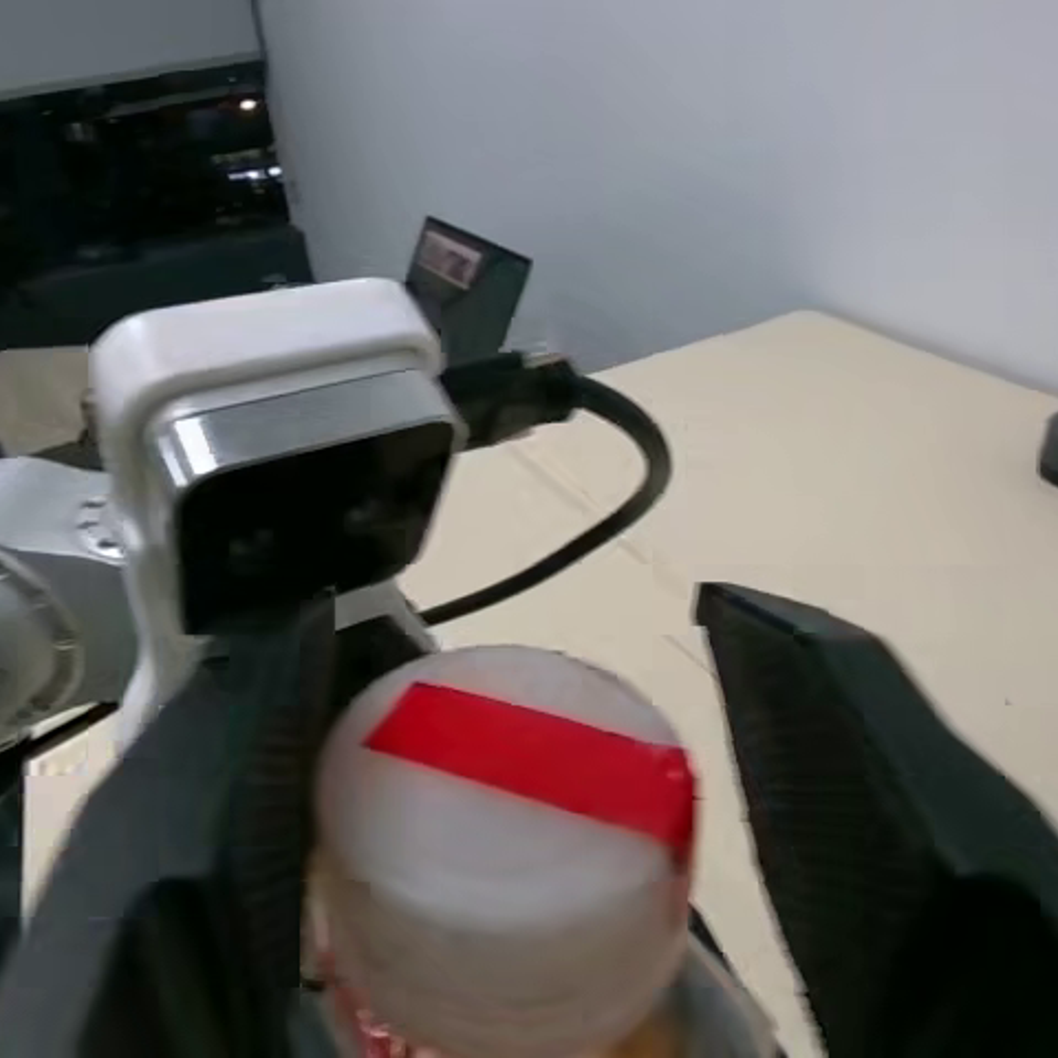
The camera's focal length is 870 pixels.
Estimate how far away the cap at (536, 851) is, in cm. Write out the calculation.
Physical size ≈ 3.7 cm
Edges: (318, 851), (693, 851)
Apparent size = 693 − 318 = 375 px
Depth = focal length × physical size / apparent size = 870 × 3.7 / 375 = 8.6 cm
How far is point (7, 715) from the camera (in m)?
0.218
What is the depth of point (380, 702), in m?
0.097
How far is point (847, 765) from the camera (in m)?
0.071
